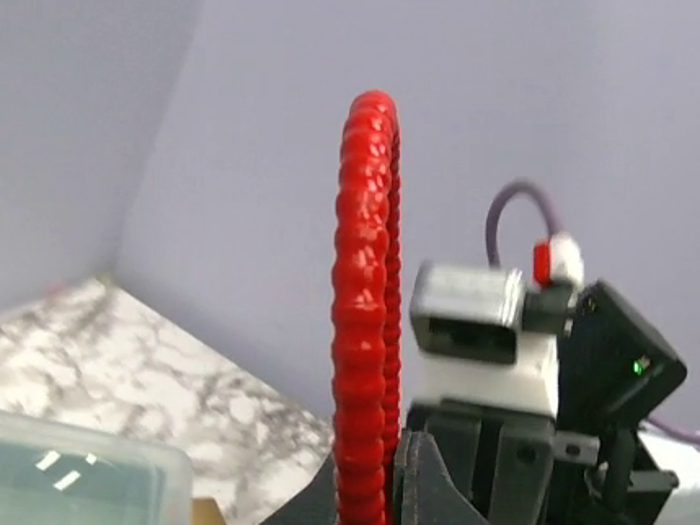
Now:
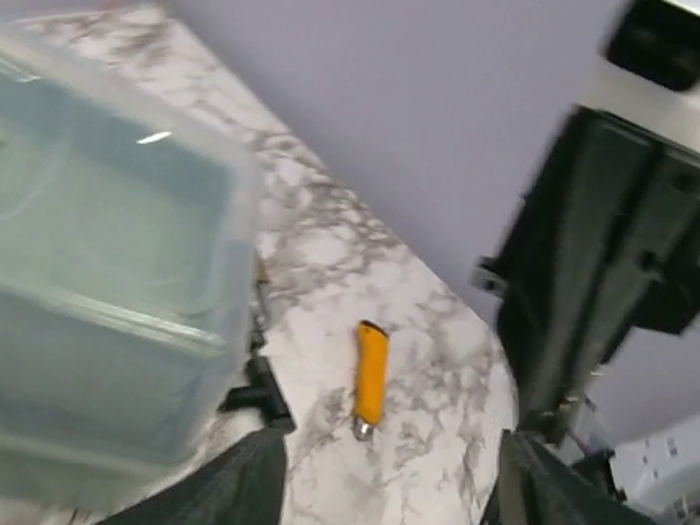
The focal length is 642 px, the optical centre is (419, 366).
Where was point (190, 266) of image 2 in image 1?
out of view
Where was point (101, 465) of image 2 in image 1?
out of view
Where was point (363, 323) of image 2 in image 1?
out of view
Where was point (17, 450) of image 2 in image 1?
out of view
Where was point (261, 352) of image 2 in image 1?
out of view
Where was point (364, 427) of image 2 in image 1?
out of view
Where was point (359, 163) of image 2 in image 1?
[311, 383]
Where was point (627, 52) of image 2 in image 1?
moved
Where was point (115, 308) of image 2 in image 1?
out of view
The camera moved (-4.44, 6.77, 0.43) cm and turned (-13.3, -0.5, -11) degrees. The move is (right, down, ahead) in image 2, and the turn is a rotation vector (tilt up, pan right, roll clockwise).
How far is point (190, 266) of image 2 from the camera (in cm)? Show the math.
In image 1: out of view, so can't triangulate
Estimated depth ≈ 33.8 cm
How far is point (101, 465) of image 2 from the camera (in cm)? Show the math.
In image 1: out of view, so can't triangulate
Estimated depth ≈ 36.6 cm
